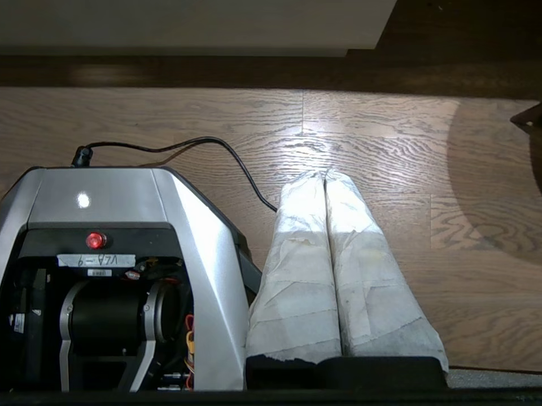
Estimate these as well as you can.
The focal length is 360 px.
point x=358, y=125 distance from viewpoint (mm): 837
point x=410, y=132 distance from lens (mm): 828
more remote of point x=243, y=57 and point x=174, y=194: point x=243, y=57
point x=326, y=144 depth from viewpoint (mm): 840
